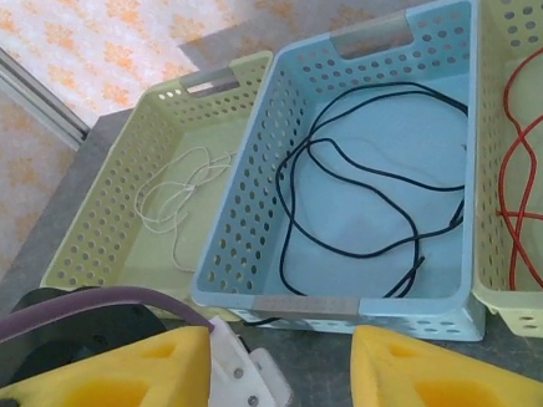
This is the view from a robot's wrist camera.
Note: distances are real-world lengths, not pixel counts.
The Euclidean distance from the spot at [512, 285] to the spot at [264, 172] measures 23.7 cm.
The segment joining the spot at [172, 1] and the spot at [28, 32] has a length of 27.4 cm.
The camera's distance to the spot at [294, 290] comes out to 42.5 cm.
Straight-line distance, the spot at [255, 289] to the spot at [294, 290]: 3.8 cm.
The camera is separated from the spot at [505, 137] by 40.6 cm.
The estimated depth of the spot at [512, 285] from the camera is 32.9 cm.
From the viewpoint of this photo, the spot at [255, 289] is 44.2 cm away.
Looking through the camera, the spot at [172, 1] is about 60.9 cm away.
